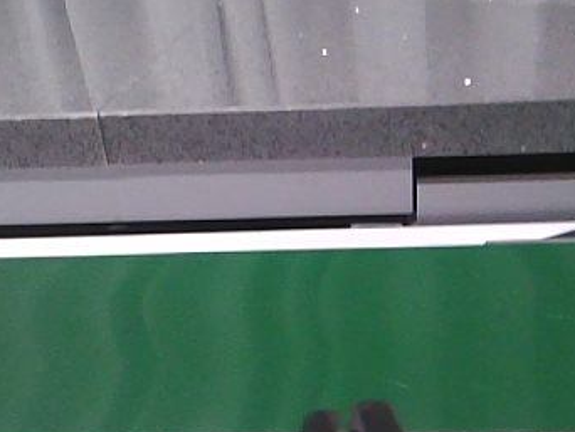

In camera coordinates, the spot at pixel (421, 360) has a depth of 13.1 inches.
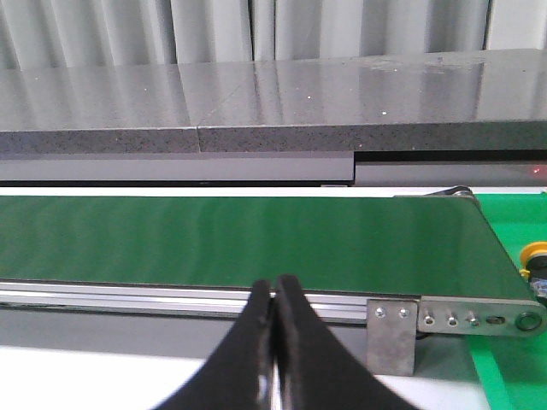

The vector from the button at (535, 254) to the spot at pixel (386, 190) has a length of 9.2 inches.
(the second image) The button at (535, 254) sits 15.3 inches from the camera.
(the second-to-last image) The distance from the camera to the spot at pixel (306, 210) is 24.6 inches.
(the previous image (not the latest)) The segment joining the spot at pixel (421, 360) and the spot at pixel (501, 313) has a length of 2.0 inches.
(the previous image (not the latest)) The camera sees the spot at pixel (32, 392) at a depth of 13.2 inches.
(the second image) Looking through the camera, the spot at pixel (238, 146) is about 23.7 inches away.
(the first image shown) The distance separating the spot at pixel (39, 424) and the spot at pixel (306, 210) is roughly 13.2 inches.
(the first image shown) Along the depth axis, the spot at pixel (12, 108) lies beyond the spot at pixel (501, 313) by 10.4 inches.
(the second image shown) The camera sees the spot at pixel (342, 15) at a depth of 44.2 inches.
